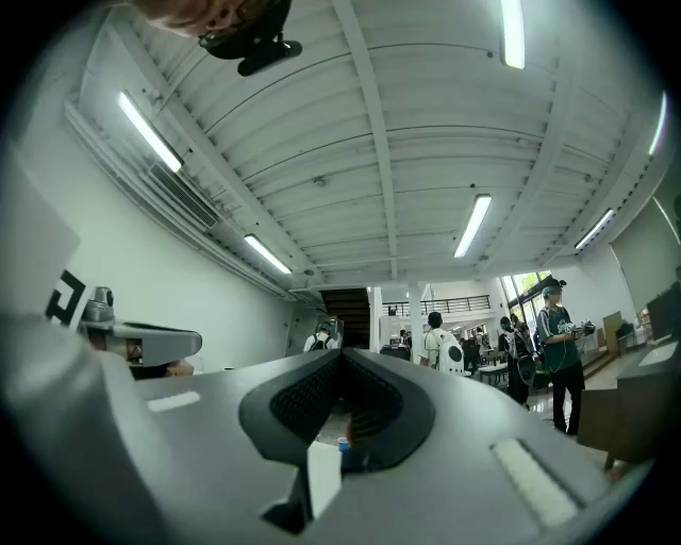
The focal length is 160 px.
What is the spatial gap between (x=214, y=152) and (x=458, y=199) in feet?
9.316

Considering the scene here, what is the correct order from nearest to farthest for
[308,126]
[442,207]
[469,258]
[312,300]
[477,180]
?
[308,126]
[477,180]
[442,207]
[469,258]
[312,300]

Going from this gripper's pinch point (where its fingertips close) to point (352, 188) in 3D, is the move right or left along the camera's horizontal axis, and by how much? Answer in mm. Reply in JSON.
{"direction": "right", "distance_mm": 121}

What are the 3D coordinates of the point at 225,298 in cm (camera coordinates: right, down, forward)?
(-236.2, 57.5, 277.2)

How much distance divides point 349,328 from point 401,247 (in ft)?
9.754

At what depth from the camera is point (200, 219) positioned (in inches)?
71.73

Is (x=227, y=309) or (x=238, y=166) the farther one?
(x=227, y=309)

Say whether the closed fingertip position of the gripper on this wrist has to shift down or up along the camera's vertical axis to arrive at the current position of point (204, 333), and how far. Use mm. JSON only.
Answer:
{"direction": "down", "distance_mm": 1086}

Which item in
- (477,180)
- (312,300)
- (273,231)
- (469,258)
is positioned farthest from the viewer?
(312,300)

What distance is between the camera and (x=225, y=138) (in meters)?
1.130

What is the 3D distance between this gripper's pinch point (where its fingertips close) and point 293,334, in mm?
5308

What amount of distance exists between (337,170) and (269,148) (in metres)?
0.737

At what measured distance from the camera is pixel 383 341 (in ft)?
12.491

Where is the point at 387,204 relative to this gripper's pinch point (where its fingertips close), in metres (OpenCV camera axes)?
(0.508, -0.778, 1.570)

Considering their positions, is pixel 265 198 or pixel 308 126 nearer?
pixel 308 126

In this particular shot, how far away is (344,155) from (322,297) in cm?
349.7

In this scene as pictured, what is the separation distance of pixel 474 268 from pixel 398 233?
2106mm

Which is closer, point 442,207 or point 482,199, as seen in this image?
point 482,199

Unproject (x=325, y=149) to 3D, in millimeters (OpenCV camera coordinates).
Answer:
(-170, -1157, 1323)

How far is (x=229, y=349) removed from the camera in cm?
263.3

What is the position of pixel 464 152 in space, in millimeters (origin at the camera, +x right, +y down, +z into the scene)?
(1196, -1154, 1135)

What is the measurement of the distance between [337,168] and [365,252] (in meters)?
1.601

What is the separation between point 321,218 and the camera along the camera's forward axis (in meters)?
2.170

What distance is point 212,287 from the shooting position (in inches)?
99.83

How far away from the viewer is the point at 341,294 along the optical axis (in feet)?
13.687

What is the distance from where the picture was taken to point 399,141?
1.190 m

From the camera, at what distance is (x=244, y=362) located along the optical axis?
9.525ft
